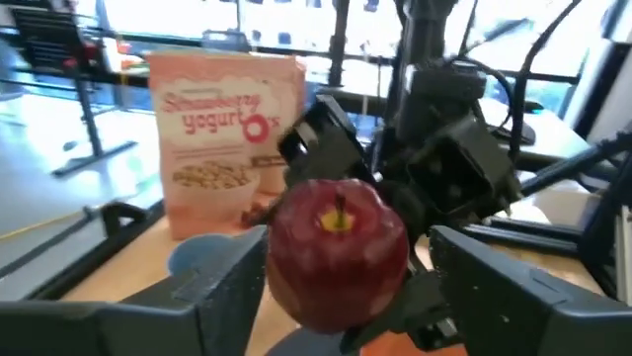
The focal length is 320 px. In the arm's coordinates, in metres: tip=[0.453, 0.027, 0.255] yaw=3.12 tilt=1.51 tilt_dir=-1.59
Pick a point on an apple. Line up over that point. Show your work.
Apple: at (336, 251)
Spot straight below the gripper: (340, 289)
Offset right in the picture: about -0.003 m
Offset up in the picture: about 0.009 m
Picture right, in the arm's axes = (cos(yaw), sin(yaw)) = (cos(3.12), sin(3.12)) = (-1.000, 0.022)
Picture up, in the arm's axes = (-sin(yaw), cos(yaw)) = (-0.022, -1.000)
Move = offset right * picture right + offset up * picture up = -0.003 * (-1.000, 0.022) + 0.009 * (-0.022, -1.000) = (0.003, -0.009) m
Target = tip + move = (0.453, 0.027) + (0.003, -0.009) = (0.456, 0.018) m
Distance to move = sqrt(0.003^2 + (-0.009)^2) = 0.009 m
Lined up to begin with (within 0.02 m)? 0.009 < 0.02, so yes
